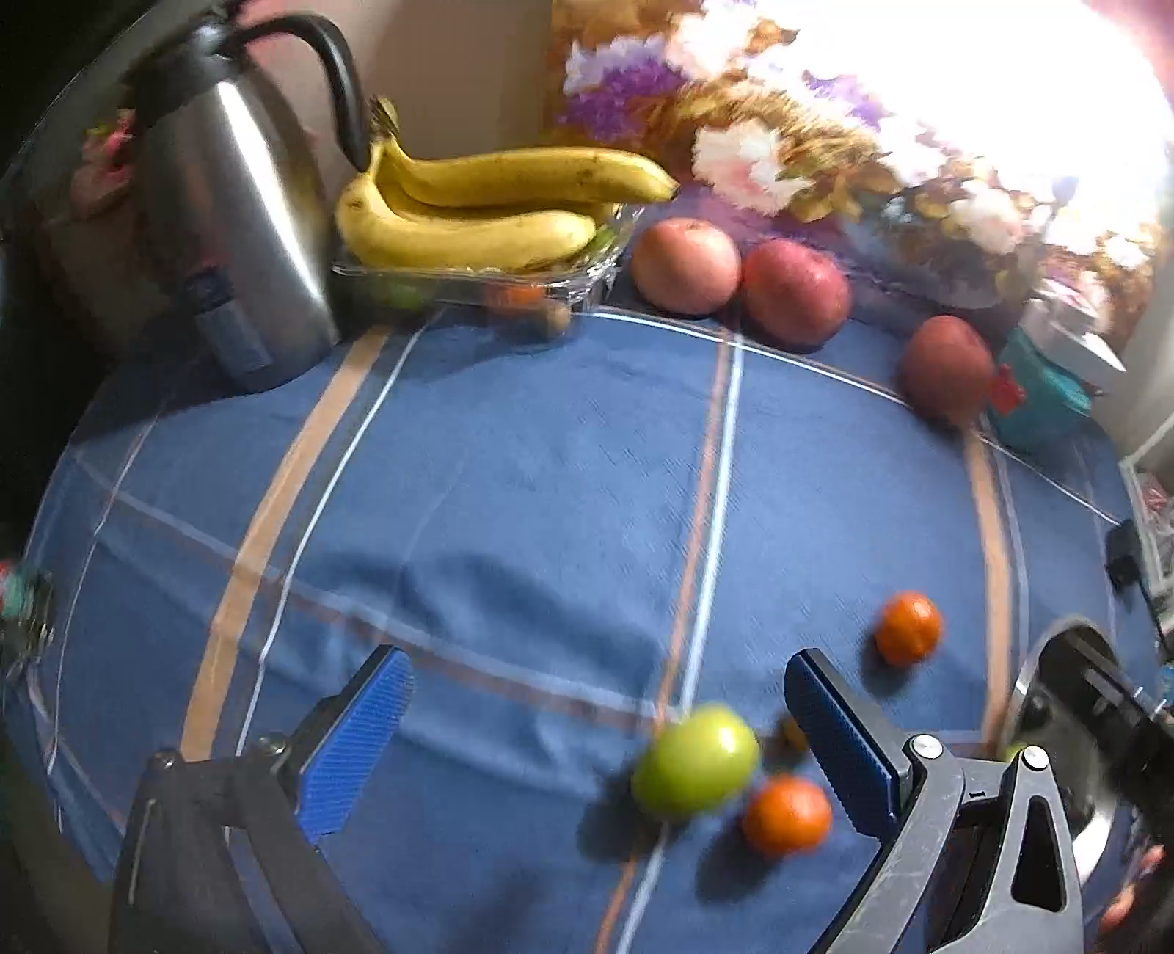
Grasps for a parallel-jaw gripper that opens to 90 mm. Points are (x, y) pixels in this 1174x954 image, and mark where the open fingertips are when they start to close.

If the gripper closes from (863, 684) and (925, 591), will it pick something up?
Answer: Yes

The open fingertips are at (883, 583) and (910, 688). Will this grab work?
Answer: Yes

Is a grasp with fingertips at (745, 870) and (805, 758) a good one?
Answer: Yes

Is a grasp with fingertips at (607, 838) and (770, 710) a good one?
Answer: Yes

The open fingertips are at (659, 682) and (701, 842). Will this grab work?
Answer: Yes

